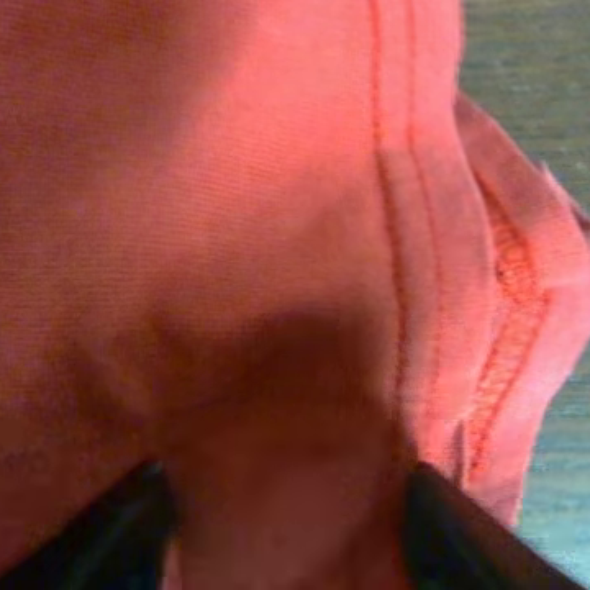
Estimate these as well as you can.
1. Is the fabric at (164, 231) on the gripper's line, within 2 cm? Yes or no?
No
2. how far do I still have to push forward to be even with the fabric
Roughly is fine.
2 cm
